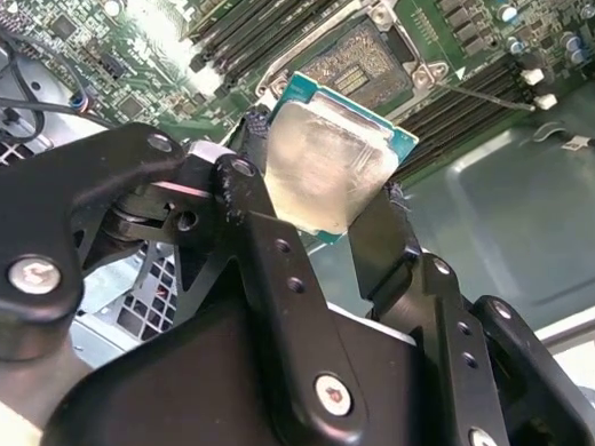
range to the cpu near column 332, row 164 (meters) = 0.143
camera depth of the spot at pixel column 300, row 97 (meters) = 0.133
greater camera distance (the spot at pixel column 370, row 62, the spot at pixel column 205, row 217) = spot at pixel column 370, row 62
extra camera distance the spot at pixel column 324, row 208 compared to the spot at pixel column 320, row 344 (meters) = 0.085
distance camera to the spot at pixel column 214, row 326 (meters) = 0.072
